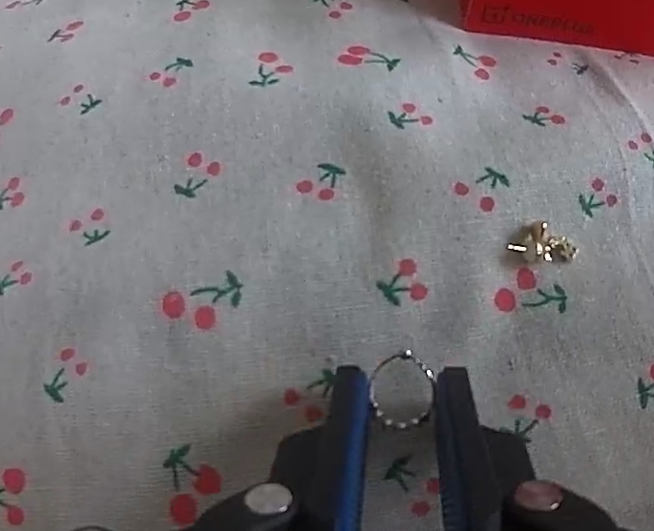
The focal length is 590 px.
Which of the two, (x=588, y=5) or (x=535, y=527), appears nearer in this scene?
(x=535, y=527)

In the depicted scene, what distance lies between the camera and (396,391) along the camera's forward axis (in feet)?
0.414

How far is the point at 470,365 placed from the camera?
128 millimetres

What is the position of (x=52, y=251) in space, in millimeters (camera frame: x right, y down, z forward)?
(-73, -3, 144)

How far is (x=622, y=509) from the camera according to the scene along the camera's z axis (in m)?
0.108

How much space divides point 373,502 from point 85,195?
107mm

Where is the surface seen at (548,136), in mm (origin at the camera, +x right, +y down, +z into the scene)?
(63, -37, 156)

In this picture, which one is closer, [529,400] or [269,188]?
[529,400]

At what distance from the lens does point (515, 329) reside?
0.132 meters

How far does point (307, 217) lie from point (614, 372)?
0.084 m

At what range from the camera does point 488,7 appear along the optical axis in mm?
175

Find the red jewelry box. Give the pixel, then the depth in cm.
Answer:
[652, 7], 16.3 cm

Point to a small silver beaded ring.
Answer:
(402,392)

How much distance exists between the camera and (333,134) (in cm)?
15.5

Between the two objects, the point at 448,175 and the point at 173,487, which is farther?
the point at 448,175

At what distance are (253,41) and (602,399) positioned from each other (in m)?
0.143

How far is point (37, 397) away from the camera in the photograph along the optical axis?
0.126 meters

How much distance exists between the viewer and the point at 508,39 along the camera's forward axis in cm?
18.1

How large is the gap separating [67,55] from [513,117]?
0.480ft
